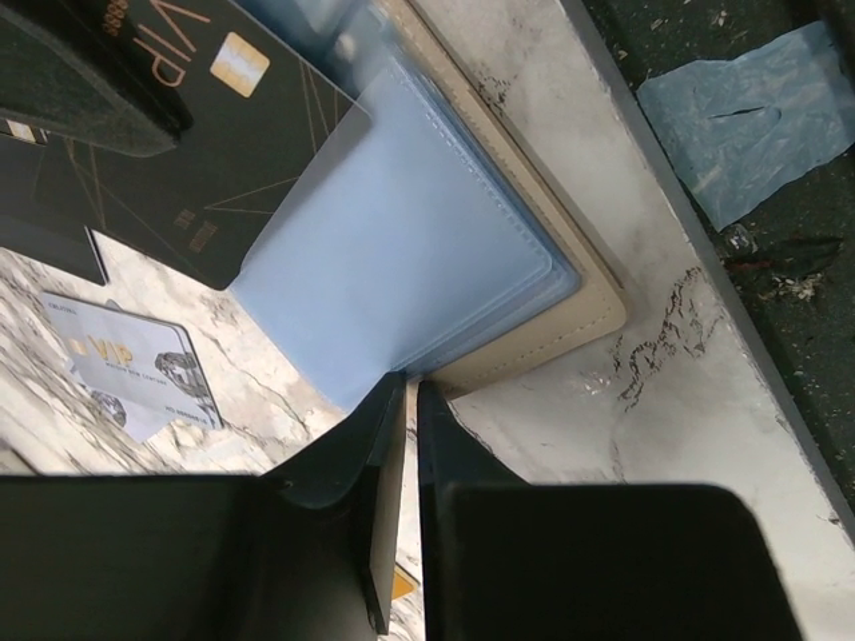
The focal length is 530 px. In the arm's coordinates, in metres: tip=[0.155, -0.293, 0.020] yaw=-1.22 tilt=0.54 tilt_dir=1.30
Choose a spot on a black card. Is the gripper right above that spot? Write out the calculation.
Black card: at (191, 206)
Going straight down, the gripper lands at: (422, 375)
Error right in the picture ~ -0.051 m
Error up in the picture ~ 0.052 m
Picture right, in the arm's axes = (cos(yaw), sin(yaw)) = (cos(-1.22), sin(-1.22)) = (0.344, -0.939)
Picture up, in the arm's axes = (-sin(yaw), cos(yaw)) = (0.939, 0.344)
Move = error right * picture right + error up * picture up = -0.051 * (0.344, -0.939) + 0.052 * (0.939, 0.344) = (0.031, 0.066) m
Goal = tip + move = (0.155, -0.293) + (0.031, 0.066) = (0.186, -0.227) m
Length of the move = sqrt(0.031**2 + 0.066**2) = 0.073 m
Lined up (within 0.02 m)? 0.073 >= 0.02, so no
